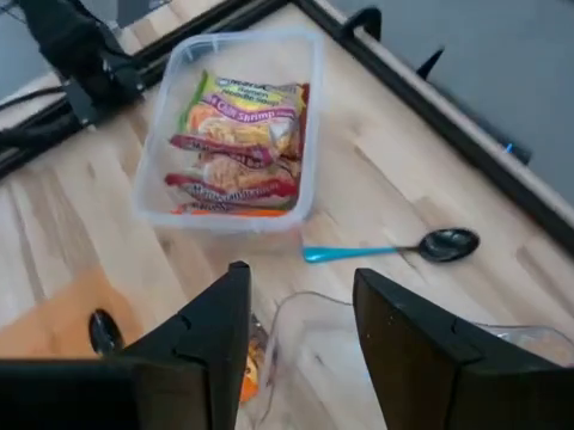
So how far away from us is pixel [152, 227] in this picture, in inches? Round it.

Estimated at 22 inches.

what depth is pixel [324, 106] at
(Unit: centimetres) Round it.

That's 60 centimetres.

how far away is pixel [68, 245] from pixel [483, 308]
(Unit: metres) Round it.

Best guess: 0.56 metres.

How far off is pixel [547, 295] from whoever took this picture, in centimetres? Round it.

It's roughly 44 centimetres from the lens.

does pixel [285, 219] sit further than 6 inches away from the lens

yep

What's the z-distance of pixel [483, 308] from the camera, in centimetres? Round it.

About 45 centimetres from the camera.

